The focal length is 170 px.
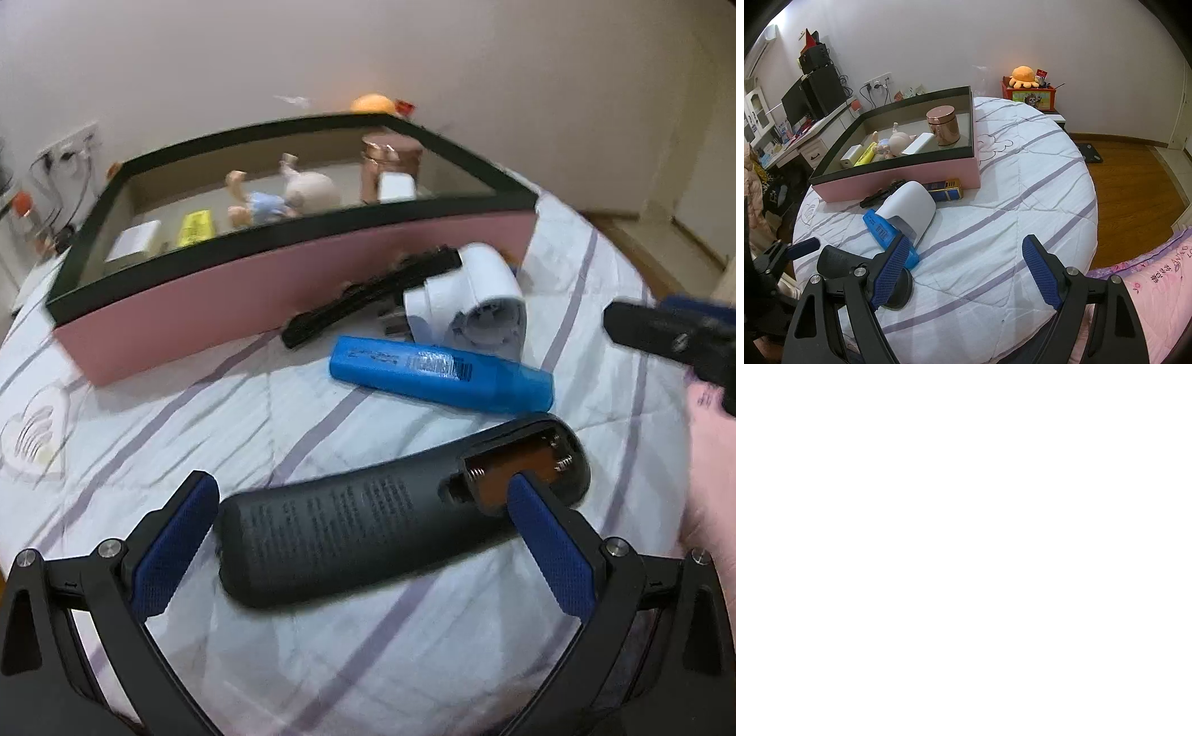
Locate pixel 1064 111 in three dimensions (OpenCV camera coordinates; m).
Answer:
(0.817, -0.663, 1.145)

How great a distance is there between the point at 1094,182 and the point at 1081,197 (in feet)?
3.812

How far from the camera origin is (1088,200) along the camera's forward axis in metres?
0.166

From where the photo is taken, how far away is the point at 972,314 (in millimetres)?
115

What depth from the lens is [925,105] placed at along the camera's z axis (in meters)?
0.347

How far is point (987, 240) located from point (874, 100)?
4.684ft

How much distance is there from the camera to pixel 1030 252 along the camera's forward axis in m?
0.099

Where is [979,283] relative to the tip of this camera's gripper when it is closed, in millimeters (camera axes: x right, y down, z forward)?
(12, 42, 3)

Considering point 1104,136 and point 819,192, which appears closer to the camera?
point 819,192

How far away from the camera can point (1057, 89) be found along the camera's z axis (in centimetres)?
100.9

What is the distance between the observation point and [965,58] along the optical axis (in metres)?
0.906

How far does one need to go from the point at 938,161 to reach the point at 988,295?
14.0cm

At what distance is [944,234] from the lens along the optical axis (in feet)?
0.567

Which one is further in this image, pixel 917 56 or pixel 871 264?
pixel 917 56

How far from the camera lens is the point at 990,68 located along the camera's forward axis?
0.955 m

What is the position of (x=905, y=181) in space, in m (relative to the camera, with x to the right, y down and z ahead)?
(-0.071, -0.013, 0.200)

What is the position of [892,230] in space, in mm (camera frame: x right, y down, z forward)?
(-78, 42, 171)

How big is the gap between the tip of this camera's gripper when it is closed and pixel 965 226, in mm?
45

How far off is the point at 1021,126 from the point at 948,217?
0.206m

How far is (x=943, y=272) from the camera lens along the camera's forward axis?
5.71 inches

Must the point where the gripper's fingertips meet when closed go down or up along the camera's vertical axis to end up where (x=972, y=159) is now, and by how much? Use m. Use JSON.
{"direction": "up", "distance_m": 0.070}

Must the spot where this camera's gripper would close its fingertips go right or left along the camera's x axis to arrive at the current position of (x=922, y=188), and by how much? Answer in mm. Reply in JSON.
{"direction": "left", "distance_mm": 44}

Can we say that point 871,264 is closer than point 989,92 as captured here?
Yes

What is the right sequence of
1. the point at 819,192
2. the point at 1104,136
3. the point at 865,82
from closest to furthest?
the point at 819,192, the point at 865,82, the point at 1104,136

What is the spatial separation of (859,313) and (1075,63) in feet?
5.007

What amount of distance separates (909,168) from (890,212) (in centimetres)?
6.3

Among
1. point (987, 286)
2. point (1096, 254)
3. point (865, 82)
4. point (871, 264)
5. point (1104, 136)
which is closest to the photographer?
point (871, 264)
